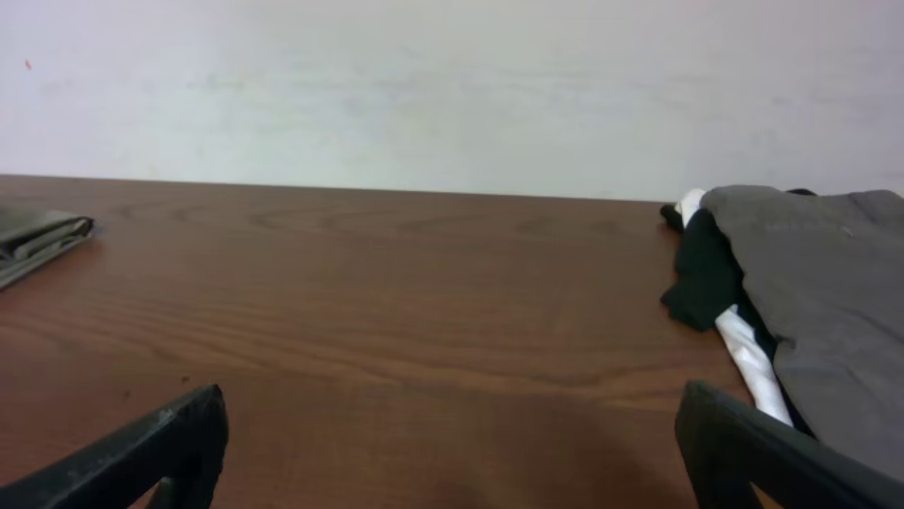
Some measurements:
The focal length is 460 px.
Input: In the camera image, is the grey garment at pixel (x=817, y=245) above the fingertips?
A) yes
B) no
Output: A) yes
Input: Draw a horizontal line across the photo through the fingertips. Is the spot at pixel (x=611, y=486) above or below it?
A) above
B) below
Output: B) below
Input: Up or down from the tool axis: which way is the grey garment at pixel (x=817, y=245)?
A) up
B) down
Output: B) down
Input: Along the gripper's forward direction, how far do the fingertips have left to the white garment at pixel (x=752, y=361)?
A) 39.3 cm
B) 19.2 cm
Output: B) 19.2 cm
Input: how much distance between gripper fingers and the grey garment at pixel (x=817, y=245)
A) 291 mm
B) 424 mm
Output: B) 424 mm
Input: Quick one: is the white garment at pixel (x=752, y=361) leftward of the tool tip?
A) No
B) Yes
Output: A) No
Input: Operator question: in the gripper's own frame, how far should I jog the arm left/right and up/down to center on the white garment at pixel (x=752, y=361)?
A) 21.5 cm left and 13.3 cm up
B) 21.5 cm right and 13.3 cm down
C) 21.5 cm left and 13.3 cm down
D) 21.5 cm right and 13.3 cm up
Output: B) 21.5 cm right and 13.3 cm down
